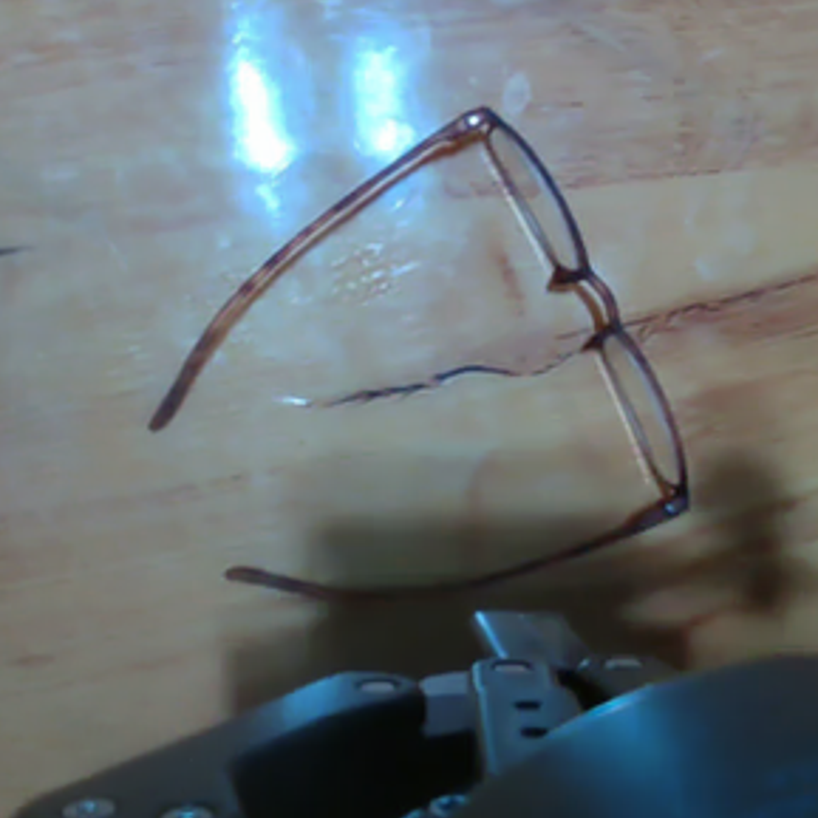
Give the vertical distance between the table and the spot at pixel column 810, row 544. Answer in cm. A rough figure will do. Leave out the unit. 0
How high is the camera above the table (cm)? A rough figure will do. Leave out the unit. 40
